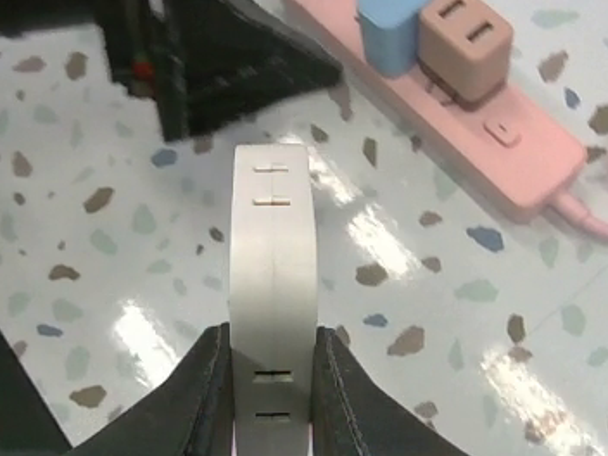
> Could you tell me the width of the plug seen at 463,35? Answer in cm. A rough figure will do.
5
